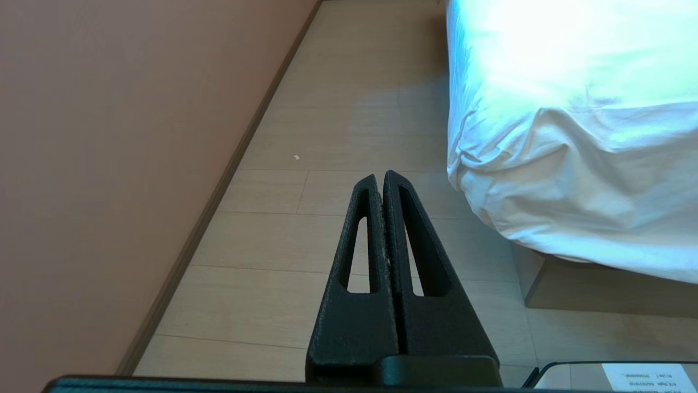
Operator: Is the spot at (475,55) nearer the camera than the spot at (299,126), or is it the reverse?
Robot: spot at (475,55)
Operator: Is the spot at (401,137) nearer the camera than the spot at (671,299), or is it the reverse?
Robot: spot at (671,299)
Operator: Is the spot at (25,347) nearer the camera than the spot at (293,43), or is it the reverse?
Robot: spot at (25,347)
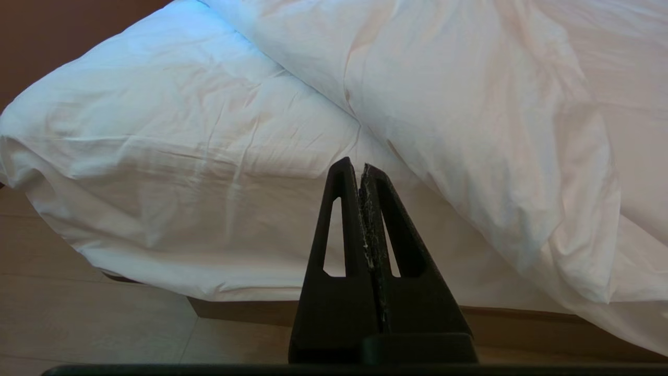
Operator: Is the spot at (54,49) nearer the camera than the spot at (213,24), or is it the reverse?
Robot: spot at (213,24)
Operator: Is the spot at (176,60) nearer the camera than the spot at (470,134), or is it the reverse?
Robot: spot at (470,134)
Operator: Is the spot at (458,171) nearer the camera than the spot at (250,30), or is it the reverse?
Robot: spot at (458,171)
